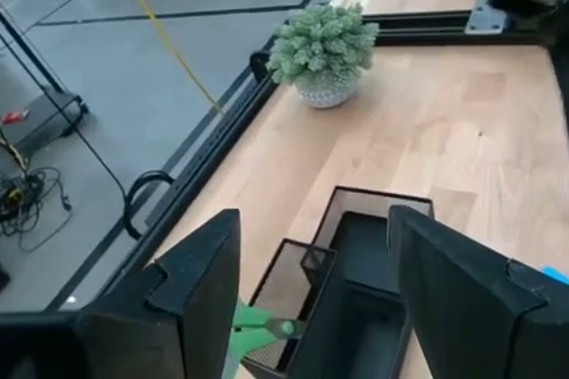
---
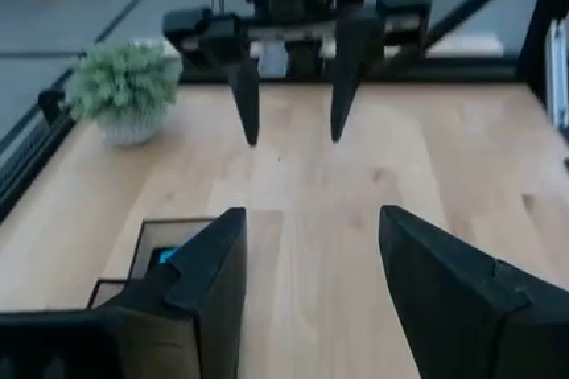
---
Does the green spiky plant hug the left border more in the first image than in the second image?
no

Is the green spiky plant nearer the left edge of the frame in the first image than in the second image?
no

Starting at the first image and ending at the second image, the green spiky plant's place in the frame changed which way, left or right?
left

